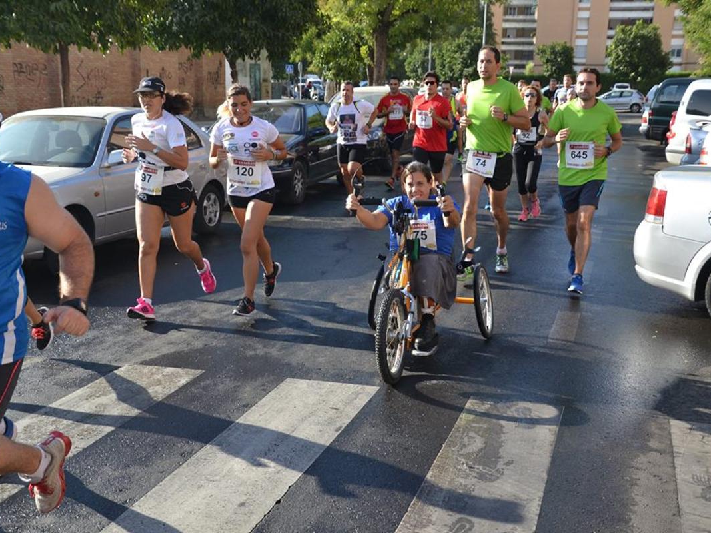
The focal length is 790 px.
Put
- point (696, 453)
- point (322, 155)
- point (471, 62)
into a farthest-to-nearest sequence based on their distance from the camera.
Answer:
point (471, 62)
point (322, 155)
point (696, 453)

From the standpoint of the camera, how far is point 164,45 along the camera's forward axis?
18385 mm

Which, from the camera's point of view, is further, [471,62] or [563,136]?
[471,62]

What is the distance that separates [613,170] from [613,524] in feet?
53.0

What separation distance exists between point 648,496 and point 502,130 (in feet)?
15.4

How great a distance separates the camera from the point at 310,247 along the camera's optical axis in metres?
9.54

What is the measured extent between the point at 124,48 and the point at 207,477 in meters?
11.6

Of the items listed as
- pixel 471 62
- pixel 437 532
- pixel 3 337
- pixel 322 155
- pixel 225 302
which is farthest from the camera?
pixel 471 62

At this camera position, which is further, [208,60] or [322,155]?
[208,60]

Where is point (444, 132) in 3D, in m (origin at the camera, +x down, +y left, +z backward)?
(-1.89, -1.26, -11.06)

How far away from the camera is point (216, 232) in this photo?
1037 centimetres

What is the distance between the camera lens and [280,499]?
3699 millimetres

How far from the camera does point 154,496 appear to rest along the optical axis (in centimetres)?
374

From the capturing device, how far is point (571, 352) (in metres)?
5.82

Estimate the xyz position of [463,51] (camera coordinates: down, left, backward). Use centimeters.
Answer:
(-1946, -978, -7101)

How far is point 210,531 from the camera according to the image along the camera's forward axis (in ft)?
11.2

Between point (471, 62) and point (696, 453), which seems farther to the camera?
point (471, 62)

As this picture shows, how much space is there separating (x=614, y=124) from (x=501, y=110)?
106 centimetres

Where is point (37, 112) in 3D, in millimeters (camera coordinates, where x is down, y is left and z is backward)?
(-1731, 3566, -8890)

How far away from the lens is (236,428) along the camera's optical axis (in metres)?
4.50

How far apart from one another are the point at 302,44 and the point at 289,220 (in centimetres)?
2710

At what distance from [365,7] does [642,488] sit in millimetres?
29101

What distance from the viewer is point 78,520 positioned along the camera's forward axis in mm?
3544
